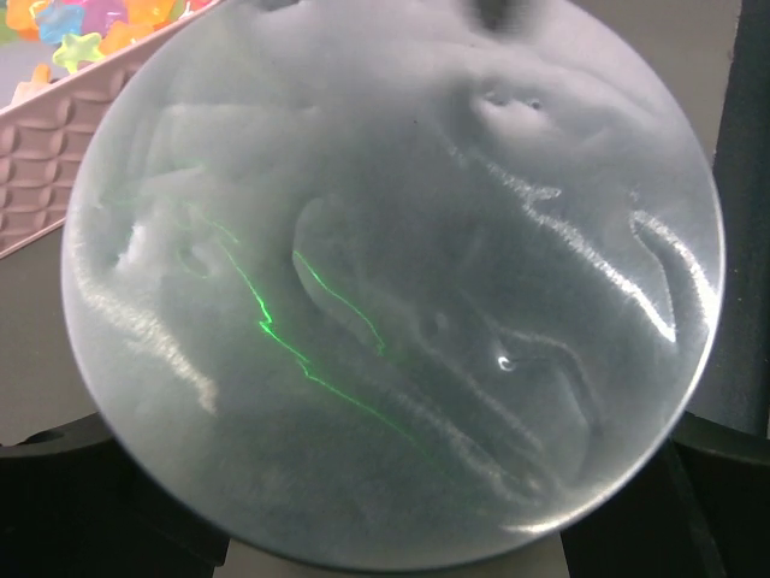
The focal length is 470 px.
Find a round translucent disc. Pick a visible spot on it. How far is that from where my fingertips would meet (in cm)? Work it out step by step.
Where the fingertips would meet: at (394, 350), depth ≈ 14.9 cm
Round translucent disc: at (397, 289), depth ≈ 5.9 cm
Forward = object depth - fingertip depth = 5.9 - 14.9 = -9.0 cm
Right of the fingertips ≈ 0.0 cm
Down from the fingertips ≈ -1.9 cm
Distance = √(forward² + right² + down²) = √((-9.0)² + 0.0² + (-1.9)²) = 9.2 cm
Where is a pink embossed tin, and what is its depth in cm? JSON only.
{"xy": [36, 157], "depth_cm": 14.5}
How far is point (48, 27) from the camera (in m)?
0.194
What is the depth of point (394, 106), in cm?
6.4
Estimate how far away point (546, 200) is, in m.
0.060
